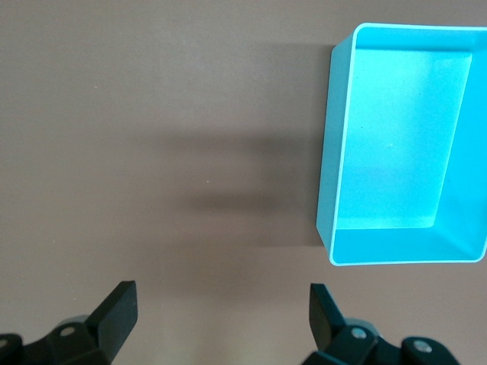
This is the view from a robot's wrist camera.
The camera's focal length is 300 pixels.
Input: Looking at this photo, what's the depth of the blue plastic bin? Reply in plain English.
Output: Maybe 50.3 cm.
